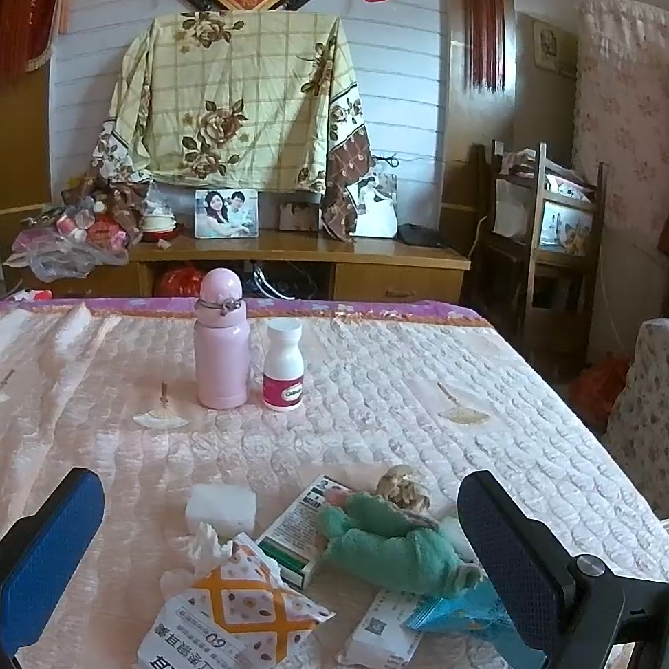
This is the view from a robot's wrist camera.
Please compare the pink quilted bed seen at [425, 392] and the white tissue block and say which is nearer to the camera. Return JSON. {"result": "white tissue block"}
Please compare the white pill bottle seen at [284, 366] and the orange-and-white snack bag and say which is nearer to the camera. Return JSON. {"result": "orange-and-white snack bag"}
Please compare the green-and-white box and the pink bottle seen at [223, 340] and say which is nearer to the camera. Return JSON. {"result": "green-and-white box"}
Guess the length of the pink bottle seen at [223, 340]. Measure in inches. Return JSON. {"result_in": 6.8}
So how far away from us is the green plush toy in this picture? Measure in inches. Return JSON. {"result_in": 10.9}
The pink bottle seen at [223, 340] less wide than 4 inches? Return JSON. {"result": true}
